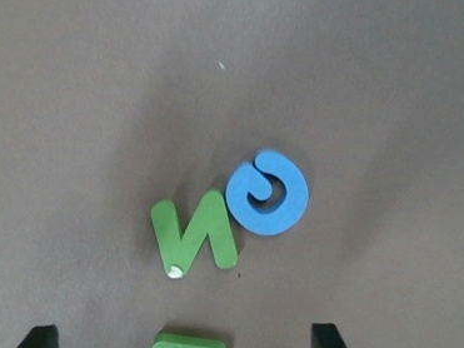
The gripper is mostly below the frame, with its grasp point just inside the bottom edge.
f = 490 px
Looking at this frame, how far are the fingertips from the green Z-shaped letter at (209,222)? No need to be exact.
Around 46 millimetres to the green Z-shaped letter at (209,222).
